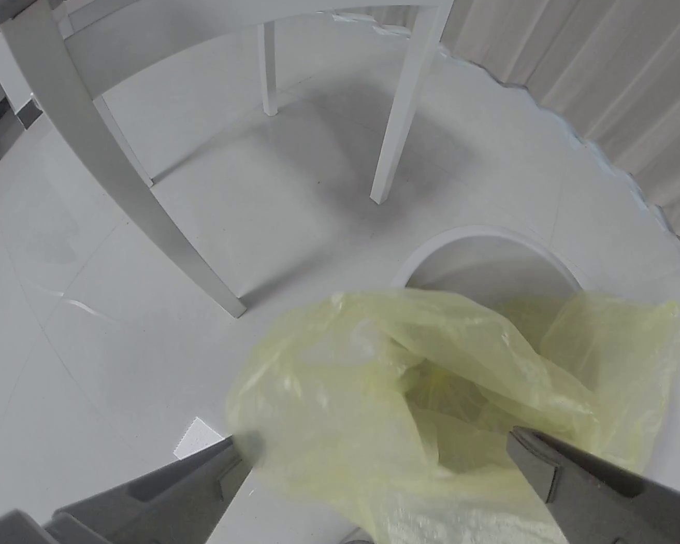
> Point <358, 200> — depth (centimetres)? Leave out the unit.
52.4
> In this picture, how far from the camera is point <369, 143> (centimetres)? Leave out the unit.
60.0
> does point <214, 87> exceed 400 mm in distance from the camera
Yes
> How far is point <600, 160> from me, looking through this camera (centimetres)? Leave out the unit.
75.5
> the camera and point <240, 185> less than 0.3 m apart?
No
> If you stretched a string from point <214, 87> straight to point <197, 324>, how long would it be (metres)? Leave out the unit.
0.691
